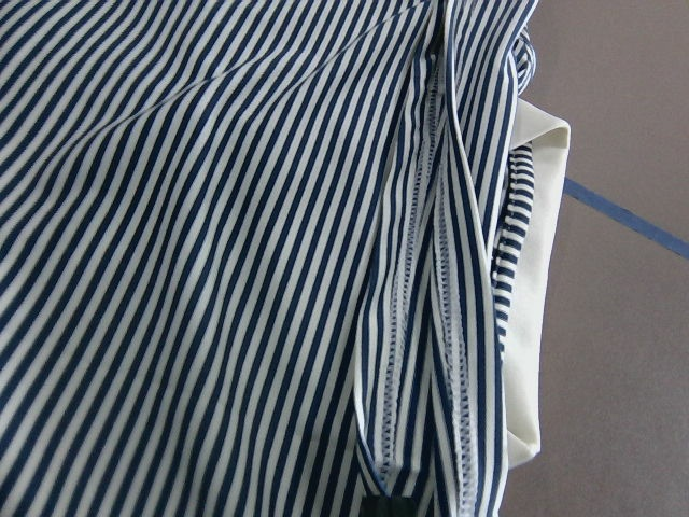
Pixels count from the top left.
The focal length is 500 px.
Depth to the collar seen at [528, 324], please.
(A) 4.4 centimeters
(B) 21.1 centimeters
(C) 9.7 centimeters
B

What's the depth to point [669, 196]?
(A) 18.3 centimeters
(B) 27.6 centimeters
B

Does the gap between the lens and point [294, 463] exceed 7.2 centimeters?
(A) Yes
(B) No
A

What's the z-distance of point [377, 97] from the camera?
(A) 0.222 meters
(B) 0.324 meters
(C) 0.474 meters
A

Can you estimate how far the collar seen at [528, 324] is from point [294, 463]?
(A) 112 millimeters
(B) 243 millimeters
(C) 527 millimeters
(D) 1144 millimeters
A

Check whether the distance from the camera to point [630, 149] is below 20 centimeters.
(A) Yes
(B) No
B

